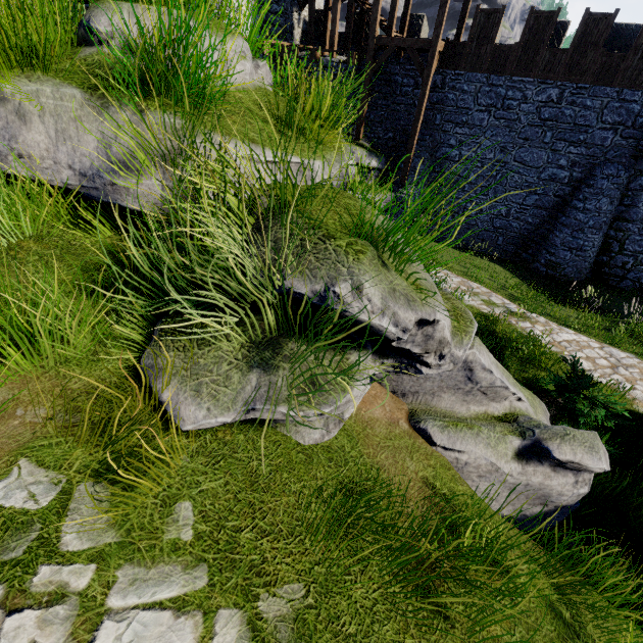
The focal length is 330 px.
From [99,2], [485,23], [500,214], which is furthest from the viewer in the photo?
[500,214]

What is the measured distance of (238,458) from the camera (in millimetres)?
2091

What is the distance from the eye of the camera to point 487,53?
1431cm

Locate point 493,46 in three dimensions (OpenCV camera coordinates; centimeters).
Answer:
(740, -1183, 1407)

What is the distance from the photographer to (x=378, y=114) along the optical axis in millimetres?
17330

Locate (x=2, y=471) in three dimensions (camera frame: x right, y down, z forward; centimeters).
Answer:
(-154, 72, 157)

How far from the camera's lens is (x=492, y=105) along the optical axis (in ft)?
49.7

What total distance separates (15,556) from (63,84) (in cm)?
311

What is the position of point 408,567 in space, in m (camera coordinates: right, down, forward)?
(0.53, 1.49, 1.98)

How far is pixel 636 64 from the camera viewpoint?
40.7ft

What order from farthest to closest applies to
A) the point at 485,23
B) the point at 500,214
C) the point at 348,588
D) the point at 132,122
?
the point at 500,214 > the point at 485,23 > the point at 132,122 > the point at 348,588

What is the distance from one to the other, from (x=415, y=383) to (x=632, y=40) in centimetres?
2146

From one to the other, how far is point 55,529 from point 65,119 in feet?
9.23

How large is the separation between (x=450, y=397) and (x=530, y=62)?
1730cm

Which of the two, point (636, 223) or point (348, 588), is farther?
point (636, 223)

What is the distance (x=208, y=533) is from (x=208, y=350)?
1.00m

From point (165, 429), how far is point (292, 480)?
0.87 m

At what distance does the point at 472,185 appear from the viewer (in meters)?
17.2

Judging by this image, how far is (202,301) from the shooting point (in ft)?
7.72

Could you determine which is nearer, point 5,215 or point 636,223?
point 5,215

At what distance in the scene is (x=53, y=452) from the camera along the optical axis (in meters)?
1.70

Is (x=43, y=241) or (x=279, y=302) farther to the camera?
(x=43, y=241)

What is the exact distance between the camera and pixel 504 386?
3.37 m
